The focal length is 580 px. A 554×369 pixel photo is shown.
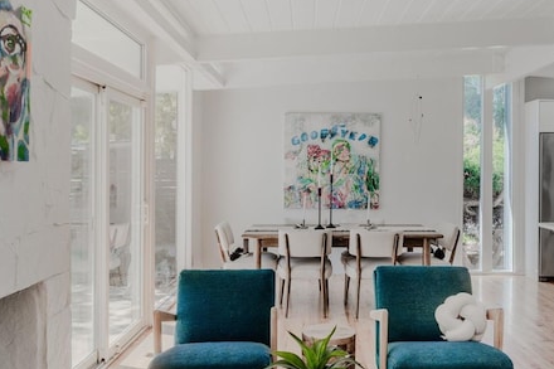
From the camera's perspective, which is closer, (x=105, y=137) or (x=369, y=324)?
(x=105, y=137)

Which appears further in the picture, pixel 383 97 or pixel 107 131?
pixel 383 97

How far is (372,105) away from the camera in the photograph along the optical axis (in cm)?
739

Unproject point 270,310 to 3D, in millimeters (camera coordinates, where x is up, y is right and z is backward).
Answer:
(-702, -37, -3206)

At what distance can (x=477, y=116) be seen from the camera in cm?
741

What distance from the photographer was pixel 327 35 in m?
5.01

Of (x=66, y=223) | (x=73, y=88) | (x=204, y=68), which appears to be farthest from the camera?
(x=204, y=68)

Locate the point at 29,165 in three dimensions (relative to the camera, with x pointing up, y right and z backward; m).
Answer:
(0.08, -1.03, -2.48)

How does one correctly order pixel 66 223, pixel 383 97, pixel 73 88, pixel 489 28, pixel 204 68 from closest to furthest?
pixel 66 223 < pixel 73 88 < pixel 489 28 < pixel 204 68 < pixel 383 97

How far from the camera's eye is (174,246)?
6529 mm

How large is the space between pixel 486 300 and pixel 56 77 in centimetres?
475

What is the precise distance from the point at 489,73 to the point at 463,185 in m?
1.50

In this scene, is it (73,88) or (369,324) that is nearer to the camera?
(73,88)

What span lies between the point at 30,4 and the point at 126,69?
1865 millimetres

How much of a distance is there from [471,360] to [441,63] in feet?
15.6

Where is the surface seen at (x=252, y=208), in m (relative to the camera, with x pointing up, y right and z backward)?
(-0.31, -0.31, -7.48)

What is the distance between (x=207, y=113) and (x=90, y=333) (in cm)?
408

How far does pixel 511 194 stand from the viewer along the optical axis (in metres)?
7.30

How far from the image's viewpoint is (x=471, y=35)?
4.90 m

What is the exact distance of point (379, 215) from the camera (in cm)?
735

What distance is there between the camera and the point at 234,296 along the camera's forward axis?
3253mm

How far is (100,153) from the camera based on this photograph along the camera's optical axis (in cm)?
390

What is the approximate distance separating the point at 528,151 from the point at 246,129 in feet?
11.8
